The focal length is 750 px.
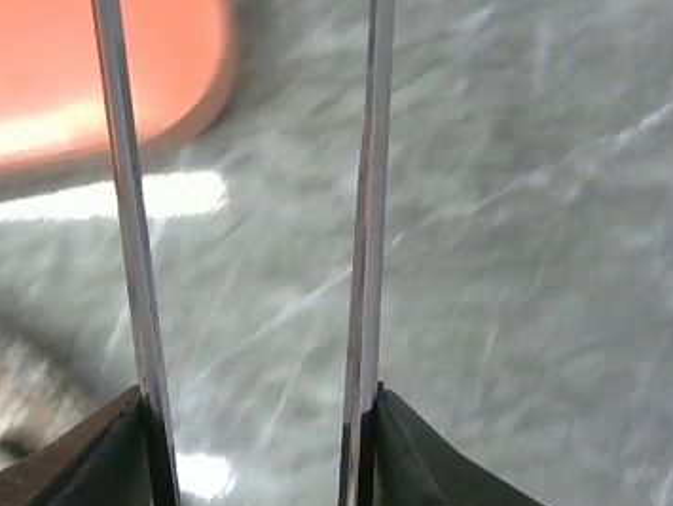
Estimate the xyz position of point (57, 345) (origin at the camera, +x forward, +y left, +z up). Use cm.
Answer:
(30.5, 11.8, -3.9)

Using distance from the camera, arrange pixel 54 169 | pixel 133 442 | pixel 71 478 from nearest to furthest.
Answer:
1. pixel 71 478
2. pixel 133 442
3. pixel 54 169

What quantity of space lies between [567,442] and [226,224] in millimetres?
162

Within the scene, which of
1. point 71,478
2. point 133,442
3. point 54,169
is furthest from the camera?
point 54,169

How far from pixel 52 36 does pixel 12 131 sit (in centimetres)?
4.2

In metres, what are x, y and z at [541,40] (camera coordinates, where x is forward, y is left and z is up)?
(0.300, -0.078, 0.081)

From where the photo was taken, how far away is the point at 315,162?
0.992ft

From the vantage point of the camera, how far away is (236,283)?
0.303 m

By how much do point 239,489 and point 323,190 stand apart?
0.419ft

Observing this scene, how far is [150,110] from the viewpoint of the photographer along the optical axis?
0.989 ft

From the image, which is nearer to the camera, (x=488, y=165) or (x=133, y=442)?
(x=133, y=442)

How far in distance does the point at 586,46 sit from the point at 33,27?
220mm

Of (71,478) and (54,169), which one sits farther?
(54,169)

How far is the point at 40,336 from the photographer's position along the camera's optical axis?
30.5cm

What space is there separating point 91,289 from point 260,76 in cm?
11.1

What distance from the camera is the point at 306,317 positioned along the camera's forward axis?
0.301 metres

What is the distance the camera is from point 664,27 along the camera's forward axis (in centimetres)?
29.8

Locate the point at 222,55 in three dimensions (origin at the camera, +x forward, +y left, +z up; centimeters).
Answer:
(26.6, 4.0, 6.9)

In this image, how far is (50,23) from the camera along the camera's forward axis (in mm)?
303

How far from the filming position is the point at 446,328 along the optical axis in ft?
0.982

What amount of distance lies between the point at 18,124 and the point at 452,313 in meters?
0.193

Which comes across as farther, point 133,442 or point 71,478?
point 133,442

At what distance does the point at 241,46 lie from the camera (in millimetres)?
304
